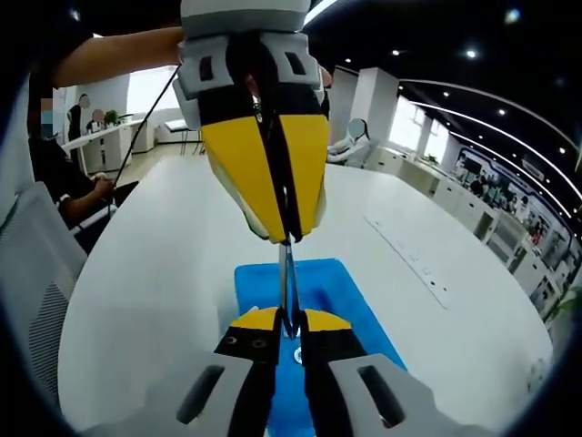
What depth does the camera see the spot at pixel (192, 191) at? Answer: 40 cm
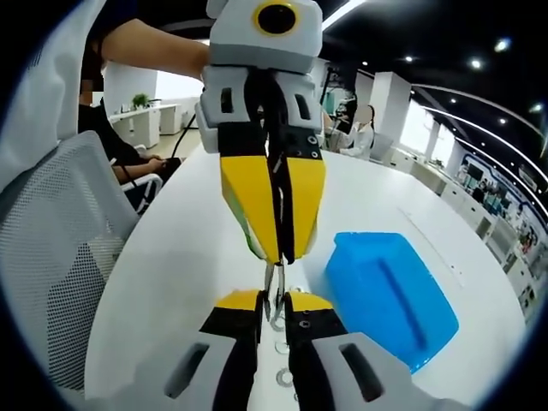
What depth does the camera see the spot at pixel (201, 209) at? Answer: 27 cm
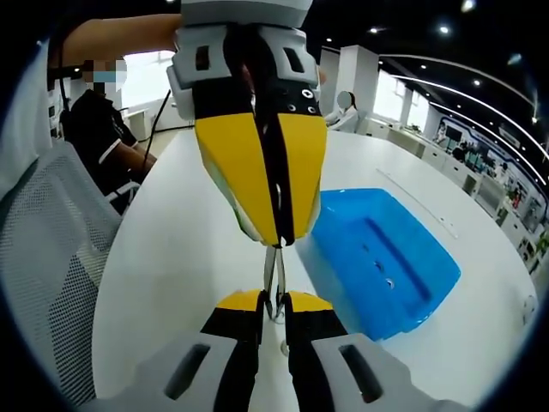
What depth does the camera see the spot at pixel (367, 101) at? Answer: 335 cm
